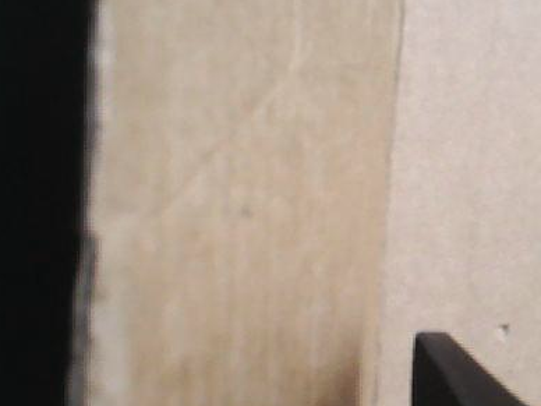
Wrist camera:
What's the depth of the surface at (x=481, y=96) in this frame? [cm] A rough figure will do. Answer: about 16cm
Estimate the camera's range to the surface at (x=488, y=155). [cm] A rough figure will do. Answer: about 17cm
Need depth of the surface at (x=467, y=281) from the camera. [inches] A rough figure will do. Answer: about 7in
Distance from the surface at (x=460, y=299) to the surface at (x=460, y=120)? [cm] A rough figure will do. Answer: about 4cm
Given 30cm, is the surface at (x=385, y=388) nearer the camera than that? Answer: yes
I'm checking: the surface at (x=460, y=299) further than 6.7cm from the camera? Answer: yes
